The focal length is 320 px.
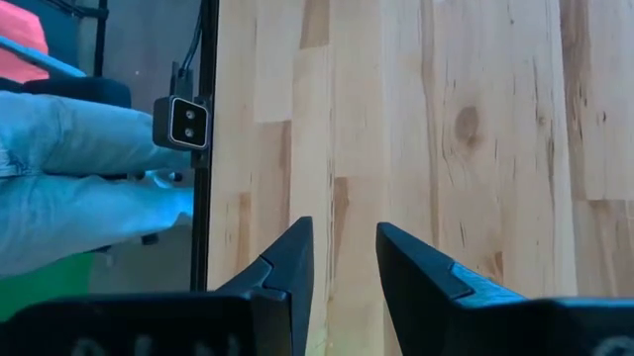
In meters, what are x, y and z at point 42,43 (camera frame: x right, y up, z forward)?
(-1.422, 0.683, 1.608)

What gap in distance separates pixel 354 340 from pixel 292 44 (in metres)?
0.279

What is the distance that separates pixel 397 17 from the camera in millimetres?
281

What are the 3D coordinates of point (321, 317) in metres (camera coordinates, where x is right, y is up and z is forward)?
(-0.002, -0.123, 0.282)

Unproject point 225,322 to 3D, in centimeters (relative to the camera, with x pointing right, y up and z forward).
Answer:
(-1.1, -1.6, 3.6)

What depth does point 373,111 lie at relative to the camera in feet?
0.922

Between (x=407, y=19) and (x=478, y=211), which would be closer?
(x=478, y=211)

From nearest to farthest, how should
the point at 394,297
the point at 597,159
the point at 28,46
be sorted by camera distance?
the point at 394,297, the point at 597,159, the point at 28,46

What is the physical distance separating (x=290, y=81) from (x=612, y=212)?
0.899ft

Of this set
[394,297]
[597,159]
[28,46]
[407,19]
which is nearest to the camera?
[394,297]

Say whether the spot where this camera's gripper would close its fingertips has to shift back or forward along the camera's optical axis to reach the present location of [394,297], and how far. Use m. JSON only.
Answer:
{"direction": "back", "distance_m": 0.022}

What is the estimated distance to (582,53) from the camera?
227 mm

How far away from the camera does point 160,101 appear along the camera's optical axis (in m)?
0.302

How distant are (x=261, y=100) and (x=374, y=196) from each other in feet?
0.498

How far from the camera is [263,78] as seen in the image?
12.89 inches

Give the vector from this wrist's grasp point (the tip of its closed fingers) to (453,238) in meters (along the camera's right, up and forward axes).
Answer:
(0.090, -0.029, 0.139)

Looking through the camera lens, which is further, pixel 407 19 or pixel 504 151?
pixel 407 19

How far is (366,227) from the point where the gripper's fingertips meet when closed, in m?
0.169

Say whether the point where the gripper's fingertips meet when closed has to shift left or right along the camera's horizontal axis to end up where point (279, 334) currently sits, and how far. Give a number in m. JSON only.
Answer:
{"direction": "left", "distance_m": 0.018}

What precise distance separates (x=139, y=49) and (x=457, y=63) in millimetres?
1799

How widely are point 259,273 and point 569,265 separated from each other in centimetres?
24.1

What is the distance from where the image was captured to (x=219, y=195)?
0.335m

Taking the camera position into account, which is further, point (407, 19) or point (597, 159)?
point (407, 19)

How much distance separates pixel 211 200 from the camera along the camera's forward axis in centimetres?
33.8

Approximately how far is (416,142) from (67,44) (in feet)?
7.171

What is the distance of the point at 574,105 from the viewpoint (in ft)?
0.743

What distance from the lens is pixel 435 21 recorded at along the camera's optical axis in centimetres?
26.8
